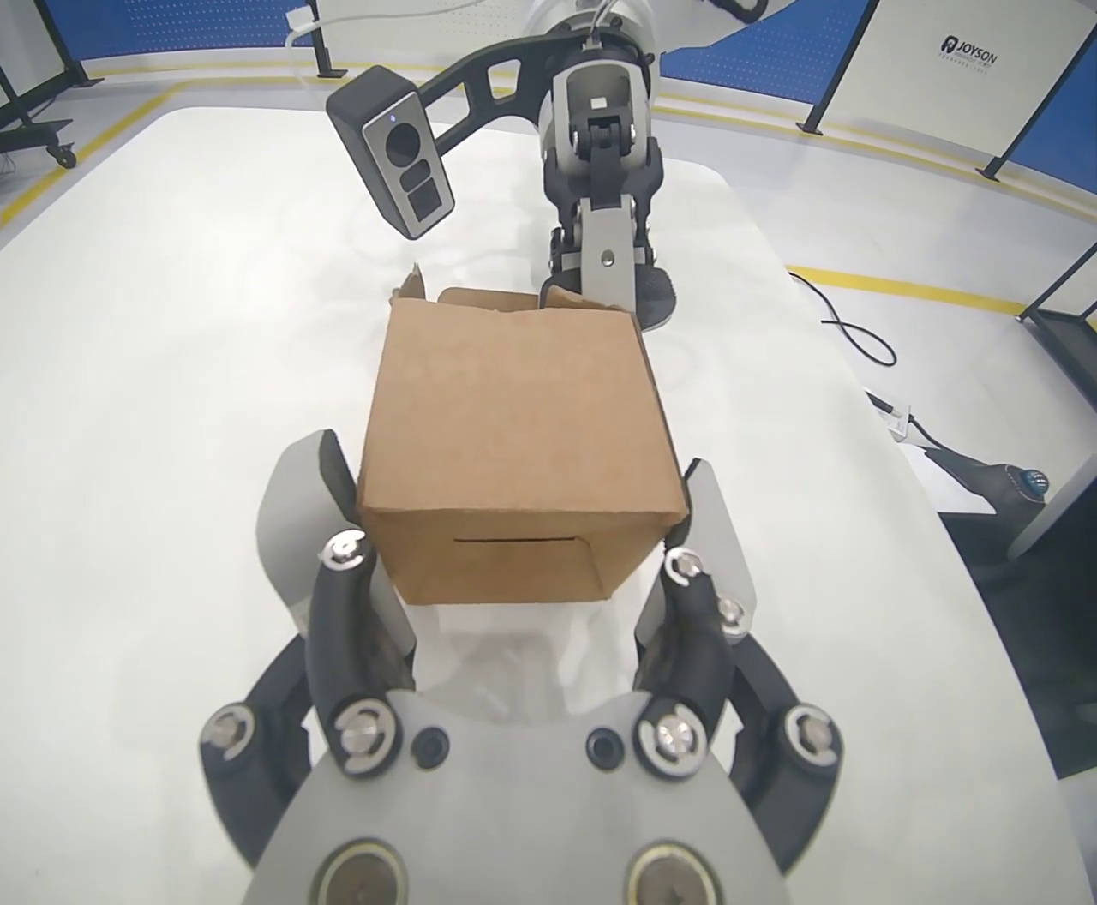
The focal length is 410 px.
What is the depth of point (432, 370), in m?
0.117
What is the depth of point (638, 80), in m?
0.166
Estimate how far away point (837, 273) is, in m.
1.489
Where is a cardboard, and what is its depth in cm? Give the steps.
Pixel: (519, 466)
Edge pixels: (367, 430), (679, 474)
Apparent size = sqrt((679 - 367)^2 + (474 - 430)^2) = 315 px
Actual size ≈ 8.0 cm
Distance = focal length * actual size / apparent size = 410 * 8.0 / 315 = 10.4 cm
